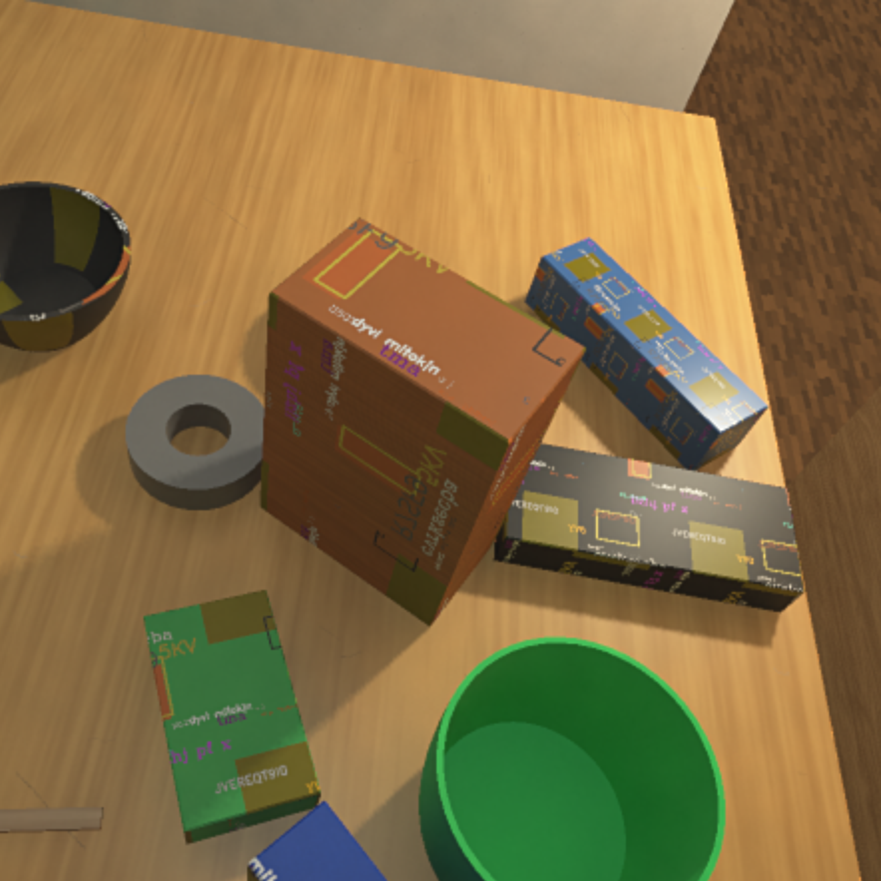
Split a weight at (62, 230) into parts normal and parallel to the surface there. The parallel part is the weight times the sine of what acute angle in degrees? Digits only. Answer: 64
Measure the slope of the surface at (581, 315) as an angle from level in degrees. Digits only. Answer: 90
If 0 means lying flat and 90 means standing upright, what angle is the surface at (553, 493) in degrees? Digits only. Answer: 0
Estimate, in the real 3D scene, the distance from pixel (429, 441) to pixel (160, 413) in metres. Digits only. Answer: 0.175
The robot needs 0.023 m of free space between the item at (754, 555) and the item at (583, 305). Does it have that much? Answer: No
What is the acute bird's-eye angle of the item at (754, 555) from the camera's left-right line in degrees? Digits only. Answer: 5
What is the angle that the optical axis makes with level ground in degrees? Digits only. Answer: 52
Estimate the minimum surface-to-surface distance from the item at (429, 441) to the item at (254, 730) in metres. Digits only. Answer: 0.042
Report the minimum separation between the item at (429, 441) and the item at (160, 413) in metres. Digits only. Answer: 0.009
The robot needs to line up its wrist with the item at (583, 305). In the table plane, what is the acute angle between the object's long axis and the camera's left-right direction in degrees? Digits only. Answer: 54
